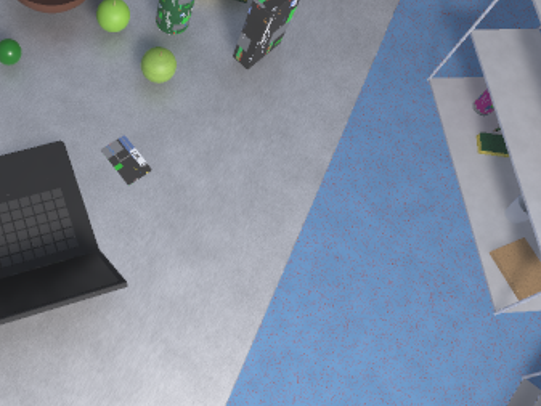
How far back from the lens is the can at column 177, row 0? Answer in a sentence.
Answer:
It's 125.4 centimeters away.
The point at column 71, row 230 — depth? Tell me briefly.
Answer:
Depth: 112.9 centimeters.
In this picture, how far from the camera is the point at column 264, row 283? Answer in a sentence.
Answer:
It's roughly 119.7 centimeters from the lens.
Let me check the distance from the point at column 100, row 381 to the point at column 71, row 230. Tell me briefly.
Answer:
roughly 25.2 centimeters
